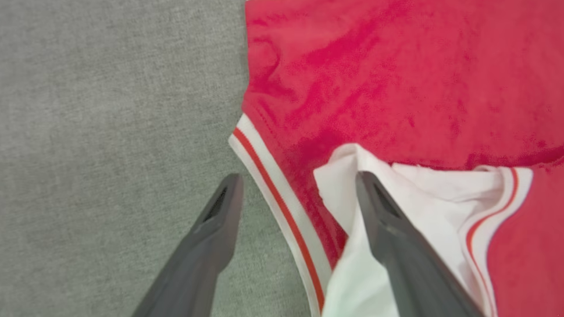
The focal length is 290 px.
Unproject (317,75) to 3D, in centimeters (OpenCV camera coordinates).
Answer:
(2.0, -4.8, 16.0)

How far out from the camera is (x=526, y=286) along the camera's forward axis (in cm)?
15.1

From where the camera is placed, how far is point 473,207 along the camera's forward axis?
0.151 m

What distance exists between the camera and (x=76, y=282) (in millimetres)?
169

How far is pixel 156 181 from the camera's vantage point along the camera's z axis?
0.549ft

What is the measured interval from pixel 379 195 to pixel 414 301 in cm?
3.3

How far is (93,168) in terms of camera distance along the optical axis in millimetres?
171

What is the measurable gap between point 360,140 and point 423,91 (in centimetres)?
4.8

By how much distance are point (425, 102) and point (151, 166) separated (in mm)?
162

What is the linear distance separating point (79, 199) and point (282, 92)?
5.14 inches

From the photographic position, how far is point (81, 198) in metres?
0.171

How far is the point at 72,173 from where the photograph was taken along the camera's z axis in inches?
6.80

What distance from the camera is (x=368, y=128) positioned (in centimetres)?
16.0

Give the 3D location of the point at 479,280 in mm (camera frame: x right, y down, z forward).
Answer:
(104, 65, 147)

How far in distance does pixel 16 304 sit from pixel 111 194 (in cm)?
8.6

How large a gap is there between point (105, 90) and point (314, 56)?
0.126 metres

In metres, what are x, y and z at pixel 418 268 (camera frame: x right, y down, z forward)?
(0.033, 0.026, 0.069)

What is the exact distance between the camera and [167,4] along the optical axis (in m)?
0.174
